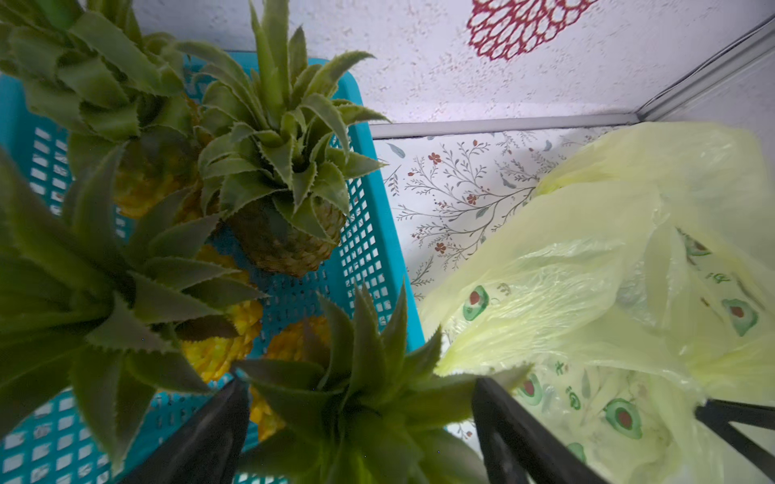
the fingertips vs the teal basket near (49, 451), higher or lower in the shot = Higher.
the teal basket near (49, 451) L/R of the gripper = Left.
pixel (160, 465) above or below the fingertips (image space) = Below.
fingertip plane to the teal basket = 3 centimeters.
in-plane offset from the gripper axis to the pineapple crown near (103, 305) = 10 centimeters to the left and 2 centimeters up.
